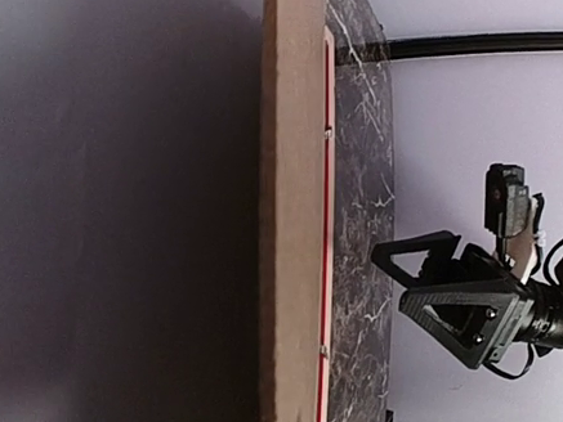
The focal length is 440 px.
<question>how far apart point (530, 104) and point (523, 317)
A. 42.5 centimeters
B. 63.2 centimeters</question>
<answer>B.</answer>
<question>how far apart point (366, 201) and point (139, 112)
A. 90.7 centimeters
B. 41.7 centimeters
C. 61.5 centimeters</question>
<answer>B.</answer>
<question>how far apart point (477, 323) and point (110, 241)
A. 24.8 centimeters
B. 36.3 centimeters
C. 17.0 centimeters</question>
<answer>A.</answer>
<question>Which one is less deep in the scene, point (110, 241) or point (477, 323)?
A. point (477, 323)
B. point (110, 241)</question>
<answer>B.</answer>
<question>Guess how far point (139, 112) is from the lens.
A. 18.6 centimeters
B. 12.5 centimeters</question>
<answer>A.</answer>
